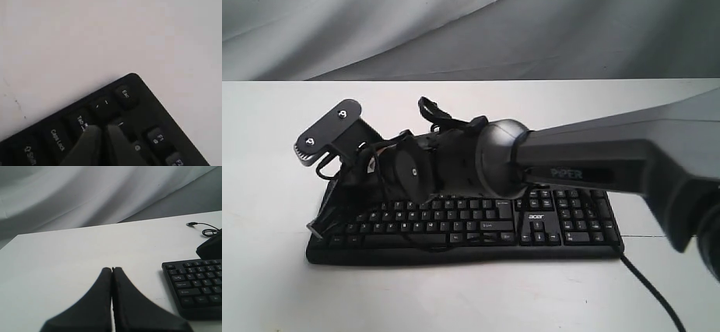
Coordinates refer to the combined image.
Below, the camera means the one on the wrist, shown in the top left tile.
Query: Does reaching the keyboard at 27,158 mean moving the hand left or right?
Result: left
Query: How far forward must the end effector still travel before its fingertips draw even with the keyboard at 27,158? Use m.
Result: 0.052
